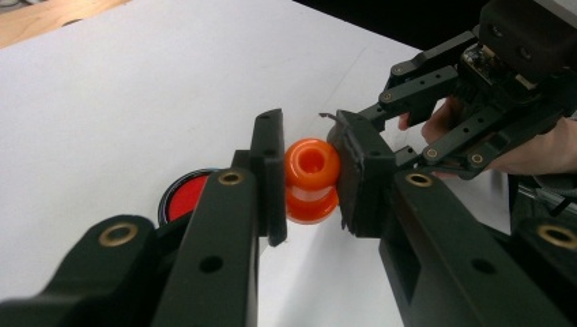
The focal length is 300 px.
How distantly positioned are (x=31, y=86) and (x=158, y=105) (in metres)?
0.109

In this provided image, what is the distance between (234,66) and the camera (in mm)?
334

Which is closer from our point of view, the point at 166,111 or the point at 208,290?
the point at 208,290

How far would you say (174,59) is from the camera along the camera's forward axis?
1.057 ft

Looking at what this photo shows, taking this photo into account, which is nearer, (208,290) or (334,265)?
(208,290)

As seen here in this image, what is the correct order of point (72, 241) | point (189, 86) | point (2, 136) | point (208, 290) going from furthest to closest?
point (189, 86)
point (2, 136)
point (72, 241)
point (208, 290)

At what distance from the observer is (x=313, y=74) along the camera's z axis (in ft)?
1.156

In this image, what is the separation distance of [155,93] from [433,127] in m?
0.248

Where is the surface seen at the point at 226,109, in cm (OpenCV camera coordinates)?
(-6.0, -5.2, 28.7)

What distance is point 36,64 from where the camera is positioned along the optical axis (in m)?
0.278

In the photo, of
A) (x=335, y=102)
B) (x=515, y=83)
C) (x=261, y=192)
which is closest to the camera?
(x=261, y=192)

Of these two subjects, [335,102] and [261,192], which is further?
[335,102]

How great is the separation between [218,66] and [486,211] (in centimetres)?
30.5

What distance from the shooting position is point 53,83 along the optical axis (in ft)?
0.875

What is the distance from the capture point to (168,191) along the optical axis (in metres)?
0.205

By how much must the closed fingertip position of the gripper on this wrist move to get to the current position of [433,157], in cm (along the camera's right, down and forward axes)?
(7.5, 0.1, 5.5)

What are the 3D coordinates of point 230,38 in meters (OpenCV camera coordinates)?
(-0.072, -0.156, 0.368)

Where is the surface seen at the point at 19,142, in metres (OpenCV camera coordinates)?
(-0.205, -0.016, 0.223)

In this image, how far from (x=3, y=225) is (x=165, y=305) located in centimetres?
21.7

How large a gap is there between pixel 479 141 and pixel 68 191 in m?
0.268

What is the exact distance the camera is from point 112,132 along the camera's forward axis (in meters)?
0.244

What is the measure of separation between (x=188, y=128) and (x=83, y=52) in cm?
15.3

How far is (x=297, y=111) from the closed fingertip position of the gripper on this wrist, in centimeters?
20.2

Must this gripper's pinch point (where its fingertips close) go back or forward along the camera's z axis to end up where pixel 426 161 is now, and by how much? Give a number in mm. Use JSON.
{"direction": "forward", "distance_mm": 56}

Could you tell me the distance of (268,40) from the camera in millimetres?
384

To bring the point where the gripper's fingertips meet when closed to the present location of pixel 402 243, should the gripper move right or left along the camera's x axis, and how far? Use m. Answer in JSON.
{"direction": "right", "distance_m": 0.022}

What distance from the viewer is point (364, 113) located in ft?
0.609
